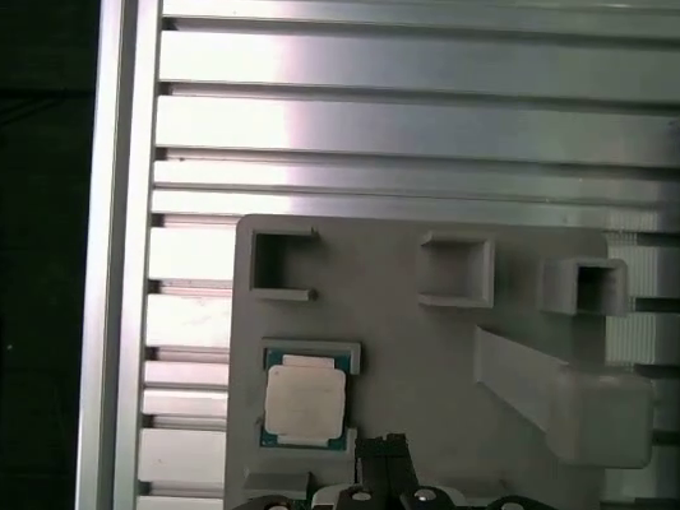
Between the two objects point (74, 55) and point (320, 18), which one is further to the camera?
point (74, 55)

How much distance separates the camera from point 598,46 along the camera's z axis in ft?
0.997

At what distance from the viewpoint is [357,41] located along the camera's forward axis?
0.307 meters

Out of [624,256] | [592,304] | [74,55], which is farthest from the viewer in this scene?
[74,55]

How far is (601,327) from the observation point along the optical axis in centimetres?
29.2

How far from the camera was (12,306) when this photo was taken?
1.151 metres

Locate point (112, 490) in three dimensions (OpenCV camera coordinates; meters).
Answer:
(-0.136, 0.141, 0.302)

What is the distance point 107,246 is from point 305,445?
0.541 feet

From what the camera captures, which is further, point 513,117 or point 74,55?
point 74,55

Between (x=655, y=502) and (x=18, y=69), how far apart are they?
1400mm

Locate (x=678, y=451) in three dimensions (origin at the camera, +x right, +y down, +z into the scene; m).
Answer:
(0.202, 0.118, 0.293)

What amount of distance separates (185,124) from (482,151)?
0.590 ft

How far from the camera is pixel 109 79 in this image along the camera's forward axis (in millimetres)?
309

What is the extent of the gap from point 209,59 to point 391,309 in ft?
0.610

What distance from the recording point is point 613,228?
30.0 centimetres

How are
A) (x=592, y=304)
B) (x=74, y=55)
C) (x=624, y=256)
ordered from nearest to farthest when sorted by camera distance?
(x=592, y=304), (x=624, y=256), (x=74, y=55)

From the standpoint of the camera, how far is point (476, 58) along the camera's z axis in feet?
1.001

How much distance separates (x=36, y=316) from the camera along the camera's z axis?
3.768 ft

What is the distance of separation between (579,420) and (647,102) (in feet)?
0.778

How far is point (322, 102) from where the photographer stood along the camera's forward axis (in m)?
0.306

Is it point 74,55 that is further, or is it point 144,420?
point 74,55

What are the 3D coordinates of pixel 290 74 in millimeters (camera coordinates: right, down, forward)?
(-30, -109, 307)

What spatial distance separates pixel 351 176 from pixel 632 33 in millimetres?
193
